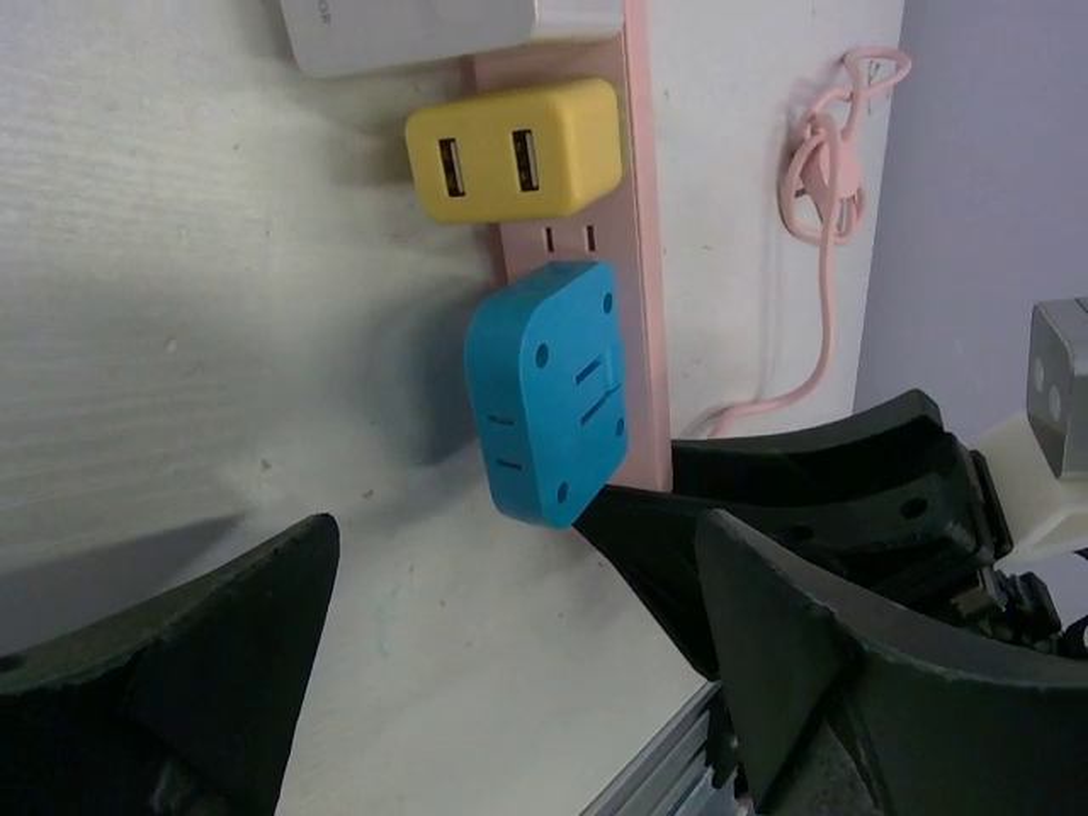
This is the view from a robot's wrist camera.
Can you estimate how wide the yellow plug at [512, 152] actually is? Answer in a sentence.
The real-world width of the yellow plug at [512, 152] is close to 2.6cm.

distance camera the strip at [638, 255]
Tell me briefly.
The strip at [638, 255] is at a depth of 18.6cm.

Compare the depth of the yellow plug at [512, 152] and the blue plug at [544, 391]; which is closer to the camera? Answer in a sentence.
Between the yellow plug at [512, 152] and the blue plug at [544, 391], the one more in the foreground is the yellow plug.

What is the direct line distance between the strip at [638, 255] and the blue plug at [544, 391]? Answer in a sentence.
A straight line from the strip at [638, 255] to the blue plug at [544, 391] would be 5.0cm long.

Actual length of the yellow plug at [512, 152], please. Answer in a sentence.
The maximum extent of the yellow plug at [512, 152] is roughly 5.0cm.

